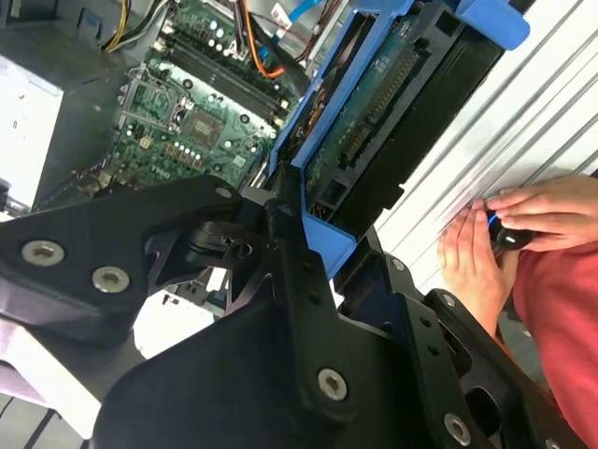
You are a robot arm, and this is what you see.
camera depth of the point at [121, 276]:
0.071 m
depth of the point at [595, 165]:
0.471 m
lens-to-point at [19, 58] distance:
0.297 m
